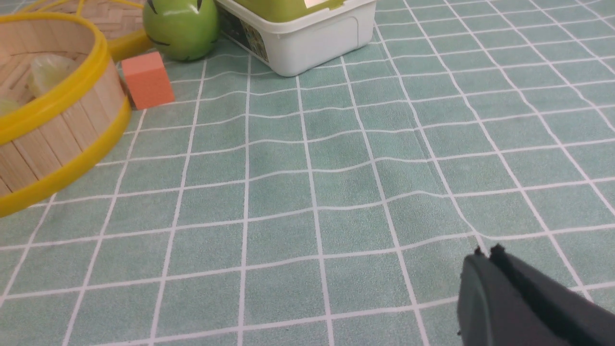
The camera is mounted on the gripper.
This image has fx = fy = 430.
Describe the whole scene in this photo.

A grey-green cloth with a grid of pale lines covers most of the view. Along the far edge are a round yellow-rimmed container with pale items inside, a small orange-red block, a round green object and a white and green container. A dark, blurry part pokes in at the lower right corner, and the middle of the cloth is empty.

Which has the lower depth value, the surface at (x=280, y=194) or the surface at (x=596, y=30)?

the surface at (x=280, y=194)

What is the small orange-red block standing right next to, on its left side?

A round yellow-rimmed container

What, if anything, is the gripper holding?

Nothing visible

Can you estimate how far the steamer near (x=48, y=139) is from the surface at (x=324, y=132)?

roughly 20.3 centimetres

